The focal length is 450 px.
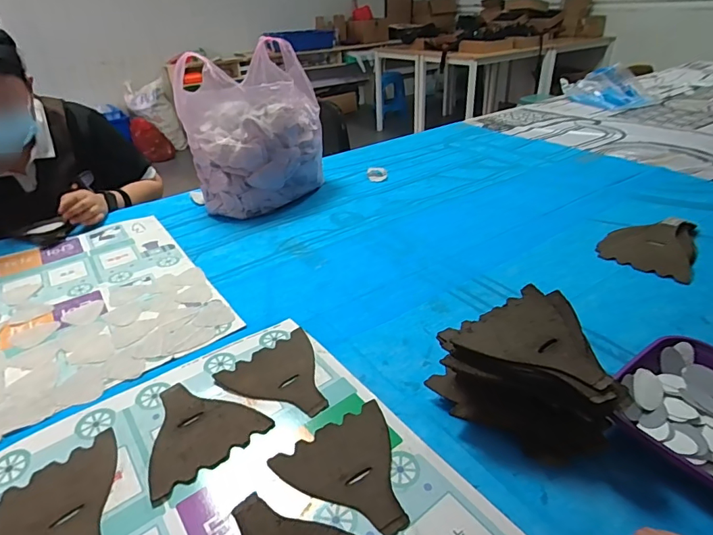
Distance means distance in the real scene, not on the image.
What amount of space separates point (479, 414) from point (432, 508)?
0.354ft

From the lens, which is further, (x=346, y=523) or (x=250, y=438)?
(x=250, y=438)

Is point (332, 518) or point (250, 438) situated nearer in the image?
point (332, 518)

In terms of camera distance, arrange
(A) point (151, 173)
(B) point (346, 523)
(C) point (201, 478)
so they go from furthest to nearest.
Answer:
(A) point (151, 173) > (C) point (201, 478) > (B) point (346, 523)

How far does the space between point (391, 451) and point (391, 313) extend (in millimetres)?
232

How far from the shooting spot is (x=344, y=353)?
1.934 feet

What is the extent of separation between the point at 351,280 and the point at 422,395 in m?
0.267

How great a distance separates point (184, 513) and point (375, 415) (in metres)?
0.208

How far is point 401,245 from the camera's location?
0.824 metres

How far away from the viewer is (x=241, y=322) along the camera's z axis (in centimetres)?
64.9

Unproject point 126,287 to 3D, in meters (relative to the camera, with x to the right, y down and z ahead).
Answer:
(-0.387, 0.034, 0.754)

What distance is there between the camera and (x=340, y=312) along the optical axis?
66.6 centimetres

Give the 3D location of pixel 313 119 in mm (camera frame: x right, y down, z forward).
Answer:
(-98, -336, 1011)

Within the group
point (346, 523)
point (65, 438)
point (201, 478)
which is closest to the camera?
point (346, 523)

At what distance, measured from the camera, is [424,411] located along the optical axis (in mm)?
500

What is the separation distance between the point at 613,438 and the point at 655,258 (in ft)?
1.520

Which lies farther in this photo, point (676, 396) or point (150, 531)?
point (676, 396)

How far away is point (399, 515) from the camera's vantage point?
0.402 meters

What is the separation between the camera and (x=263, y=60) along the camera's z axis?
3.306 ft

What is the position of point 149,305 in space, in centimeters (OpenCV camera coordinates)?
(-32.4, 6.0, 70.0)

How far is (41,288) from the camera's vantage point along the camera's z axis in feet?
2.518

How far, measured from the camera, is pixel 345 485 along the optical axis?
43.0 cm

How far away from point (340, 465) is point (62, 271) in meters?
0.660
